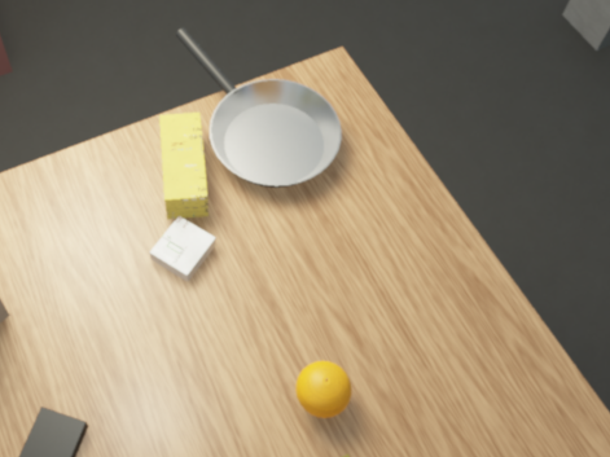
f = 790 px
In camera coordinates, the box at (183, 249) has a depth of 1.33 m.
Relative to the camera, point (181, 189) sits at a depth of 1.34 m.
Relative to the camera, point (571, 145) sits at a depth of 2.72 m.
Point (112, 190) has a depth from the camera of 1.41 m.
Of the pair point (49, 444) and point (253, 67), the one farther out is point (253, 67).
